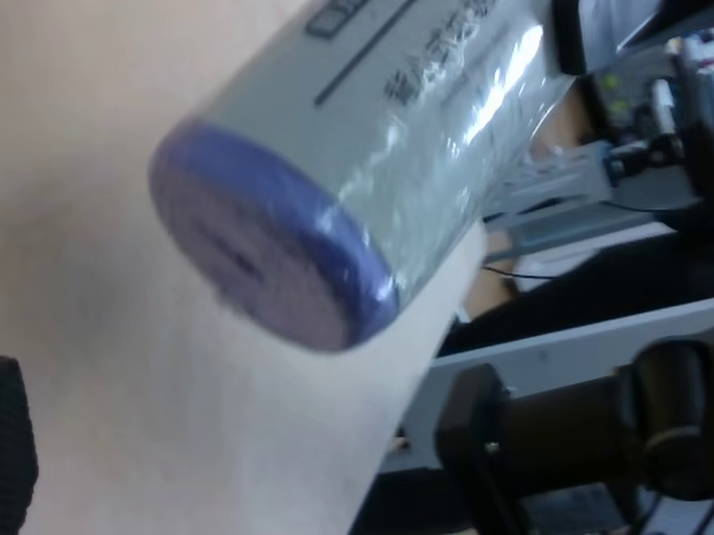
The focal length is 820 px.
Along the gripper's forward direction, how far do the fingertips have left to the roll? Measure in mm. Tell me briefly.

Close to 67 mm.

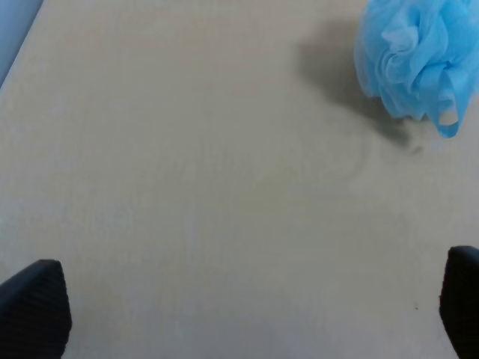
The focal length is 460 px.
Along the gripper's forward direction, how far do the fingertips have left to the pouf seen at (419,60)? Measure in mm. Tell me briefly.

Close to 300 mm.

